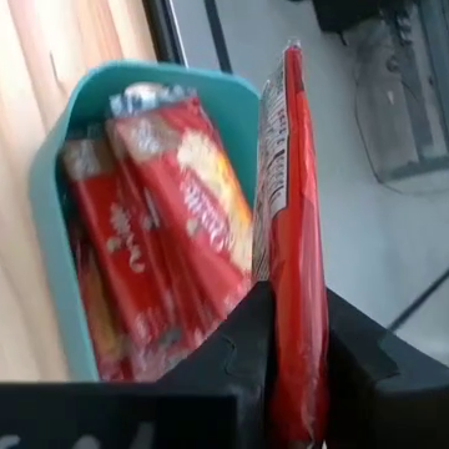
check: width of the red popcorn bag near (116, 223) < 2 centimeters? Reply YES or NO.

NO

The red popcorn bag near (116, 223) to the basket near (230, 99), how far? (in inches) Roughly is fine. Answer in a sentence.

The real-world distance between the red popcorn bag near (116, 223) and the basket near (230, 99) is approximately 5 inches.

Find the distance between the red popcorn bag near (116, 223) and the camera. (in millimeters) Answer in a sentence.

The red popcorn bag near (116, 223) has a depth from the camera of 294 millimeters.

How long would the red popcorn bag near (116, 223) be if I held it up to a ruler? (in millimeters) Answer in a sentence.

The maximum extent of the red popcorn bag near (116, 223) is roughly 154 millimeters.

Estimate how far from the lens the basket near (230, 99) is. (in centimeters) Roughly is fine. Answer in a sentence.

The camera sees the basket near (230, 99) at a depth of 34 centimeters.

